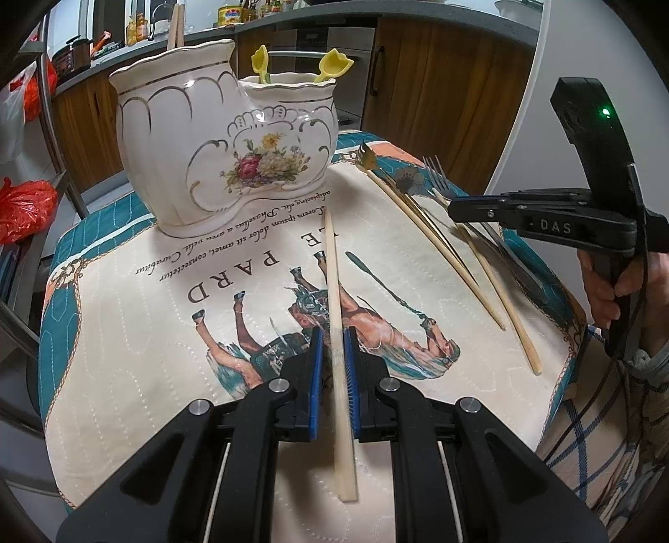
**Question:** what depth is pixel (323, 281) at
Report lengths in meters.
**Answer:** 0.156 m

**Question:** What's the as-the-crow-flies distance from the wooden chopstick @ (335, 288) to the placemat @ (138, 334) in meters?
**Answer:** 0.122 m

**Question:** Check which of the placemat @ (138, 334) and pixel (304, 494) is farther from the camera.
**Answer:** the placemat @ (138, 334)

**Question:** depth check: pixel (164, 227) beyond the white two-compartment ceramic holder @ (226, 150)?
**Answer:** yes

**Question:** Is pixel (178, 389) nearer than 0.06 m to the camera or not?
**Answer:** no

**Question:** Estimate the distance from the camera to pixel (172, 388). Report lengths in meters.
**Answer:** 0.102 m

**Question:** How far is it from the white two-compartment ceramic holder @ (226, 150) over to pixel (304, 494) in meters?
**Answer:** 0.186 m

